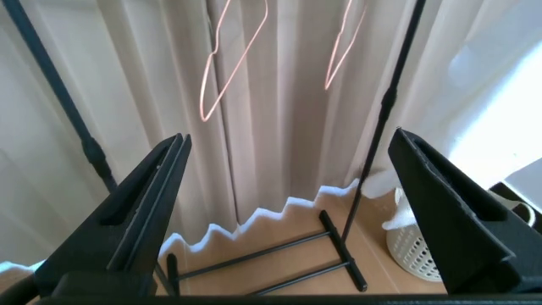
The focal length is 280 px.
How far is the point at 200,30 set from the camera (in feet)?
2.39

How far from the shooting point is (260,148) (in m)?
1.13

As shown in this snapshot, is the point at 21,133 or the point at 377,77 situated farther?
the point at 377,77

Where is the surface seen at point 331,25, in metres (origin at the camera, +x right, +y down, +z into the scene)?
(0.196, -0.387, 0.855)

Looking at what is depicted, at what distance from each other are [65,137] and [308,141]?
33.61 inches

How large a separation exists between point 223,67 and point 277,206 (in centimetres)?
76.9

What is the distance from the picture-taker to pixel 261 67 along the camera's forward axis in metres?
0.88

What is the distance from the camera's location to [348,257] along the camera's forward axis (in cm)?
123.3

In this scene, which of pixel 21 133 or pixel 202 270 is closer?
pixel 21 133

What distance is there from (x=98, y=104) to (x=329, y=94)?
2.416 ft

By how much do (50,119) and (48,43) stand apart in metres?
0.22

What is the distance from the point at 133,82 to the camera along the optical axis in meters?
0.78

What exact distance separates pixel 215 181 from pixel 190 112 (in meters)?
0.32

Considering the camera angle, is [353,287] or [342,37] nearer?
[342,37]

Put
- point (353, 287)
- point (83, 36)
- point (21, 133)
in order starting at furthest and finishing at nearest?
point (353, 287), point (21, 133), point (83, 36)

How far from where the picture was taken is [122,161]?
3.064ft

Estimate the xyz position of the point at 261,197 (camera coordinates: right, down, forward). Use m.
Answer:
(-0.032, 0.223, 1.346)

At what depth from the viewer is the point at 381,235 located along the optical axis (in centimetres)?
135.1

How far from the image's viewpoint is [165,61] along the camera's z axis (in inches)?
30.67

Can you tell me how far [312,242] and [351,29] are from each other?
938 millimetres

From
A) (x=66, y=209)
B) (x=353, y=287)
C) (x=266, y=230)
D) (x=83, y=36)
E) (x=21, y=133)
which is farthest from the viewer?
(x=266, y=230)

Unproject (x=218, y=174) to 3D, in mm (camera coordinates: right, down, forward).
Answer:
(-189, 90, 1080)

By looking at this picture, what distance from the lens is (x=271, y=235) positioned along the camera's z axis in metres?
1.36
